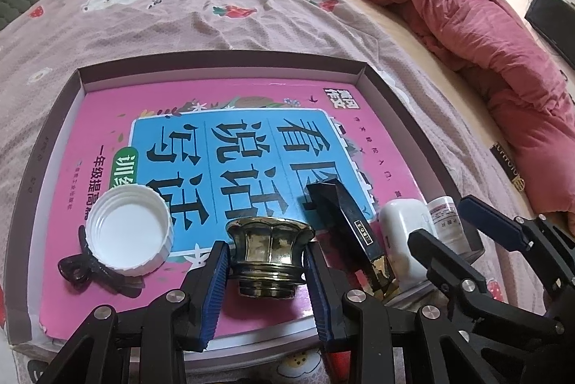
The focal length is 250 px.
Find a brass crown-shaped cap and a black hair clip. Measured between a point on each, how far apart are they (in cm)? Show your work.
Brass crown-shaped cap: at (269, 254), depth ≈ 10.5 cm
Black hair clip: at (82, 271), depth ≈ 9.6 cm
Gap in the image plane ≈ 9.6 cm
Depth gap = 10.5 - 9.6 = 0.9 cm
Total distance = √(gap in the image plane² + depth gap²) = √(9.6² + 0.9²) = 9.6 cm
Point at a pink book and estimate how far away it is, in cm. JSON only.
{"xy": [111, 108], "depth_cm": 17.7}
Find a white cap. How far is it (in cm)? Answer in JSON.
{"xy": [131, 230], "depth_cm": 12.0}
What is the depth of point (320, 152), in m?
0.189
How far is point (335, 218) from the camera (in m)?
0.142
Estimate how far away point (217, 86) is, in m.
0.213
